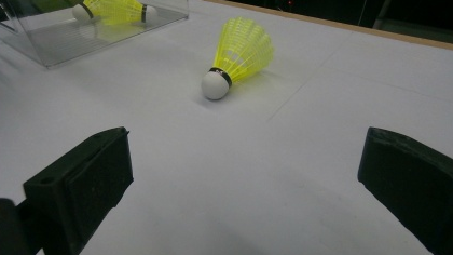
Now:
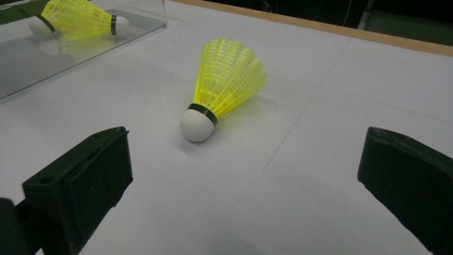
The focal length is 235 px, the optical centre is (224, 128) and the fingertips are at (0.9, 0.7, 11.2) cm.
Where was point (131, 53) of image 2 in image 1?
[157, 37]
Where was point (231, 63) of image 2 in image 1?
[245, 37]
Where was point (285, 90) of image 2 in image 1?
[290, 68]
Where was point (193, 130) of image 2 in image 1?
[212, 87]
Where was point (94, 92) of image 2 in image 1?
[127, 64]
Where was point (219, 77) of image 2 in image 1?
[235, 47]
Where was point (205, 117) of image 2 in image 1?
[222, 78]
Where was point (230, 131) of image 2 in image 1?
[241, 93]
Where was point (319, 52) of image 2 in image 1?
[323, 41]
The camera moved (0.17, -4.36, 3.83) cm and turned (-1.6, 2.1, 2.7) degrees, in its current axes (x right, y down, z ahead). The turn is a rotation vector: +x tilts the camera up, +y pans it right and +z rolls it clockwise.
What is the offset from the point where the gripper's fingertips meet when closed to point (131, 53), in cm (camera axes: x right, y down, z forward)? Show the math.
Same point in image 1: (157, 37)
Lens distortion: small
Without the rotation = (157, 37) rotated by (1.6, -2.1, -2.7) degrees = (142, 32)
Disparity in y = 32 − 53 = -21 px
Pixels from centre = 32 − 128 = -96 px
Depth = (focal length × move down − pixels from centre × move ahead) ÷ disparity = (235 × (-4.36) − (-96) × 3.83) ÷ (-21) = (-1024.6 − (-367.68)) ÷ (-21) = -656.92 ÷ (-21) = 31.3 cm
Right of the camera ≈ -12.6 cm
Down from the camera ≈ -10.0 cm
From the fingertips = (right, down, depth) − fingertips = (-12.6, -10.0, 31.3) − (0.9, 0.7, 11.2) = (-13.5, -10.7, 20.1) cm
Between the fingers? no
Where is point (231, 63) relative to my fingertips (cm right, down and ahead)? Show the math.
Same point in image 1: (245, 37)
Lens distortion: small
Without the rotation = (245, 37) rotated by (1.6, -2.1, -2.7) degrees = (232, 29)
Disparity in y = 29 − 63 = -34 px
Pixels from centre = 29 − 128 = -99 px
Depth = (focal length × move down − pixels from centre × move ahead) ÷ disparity = (235 × (-4.36) − (-99) × 3.83) ÷ (-34) = (-1024.6 − (-379.17)) ÷ (-34) = -645.43 ÷ (-34) = 19.0 cm
Right of the camera = (x − centre x) × depth ÷ focal length = (231 − 224) × 19.0 ÷ 235 = 0.6 cm
Down from the camera = (y − centre y) × depth ÷ focal length = (63 − 128) × 19.0 ÷ 235 = -5.3 cm
From the fingertips = (right, down, depth) − fingertips = (0.6, -5.3, 19.0) − (0.9, 0.7, 11.2) = (-0.3, -6.0, 7.8) cm
Between the fingers? no
